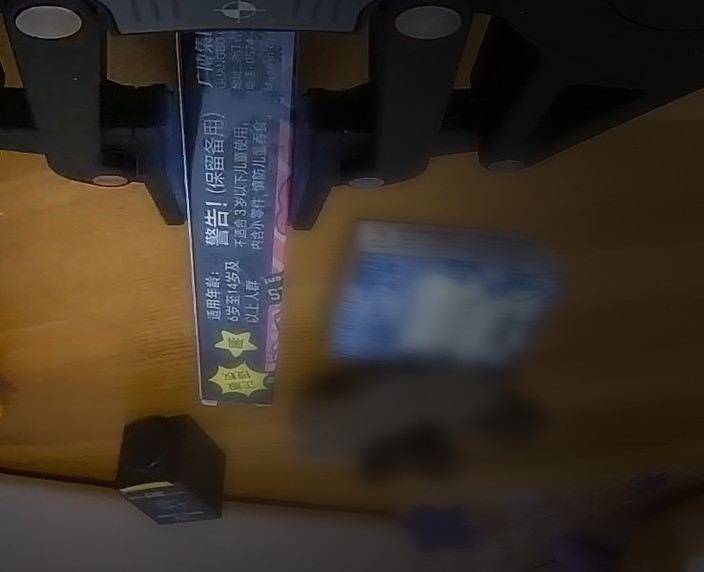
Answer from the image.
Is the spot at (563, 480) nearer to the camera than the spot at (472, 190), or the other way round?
the spot at (472, 190)
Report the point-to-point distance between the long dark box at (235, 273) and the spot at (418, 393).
approximately 9.1 centimeters
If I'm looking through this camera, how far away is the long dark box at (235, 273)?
approximately 15.4 centimeters
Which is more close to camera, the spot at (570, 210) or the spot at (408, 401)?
the spot at (570, 210)
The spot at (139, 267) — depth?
approximately 19.4 centimeters
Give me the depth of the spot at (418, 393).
approximately 21.9 centimeters
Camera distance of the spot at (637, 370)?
approximately 25.0 centimeters
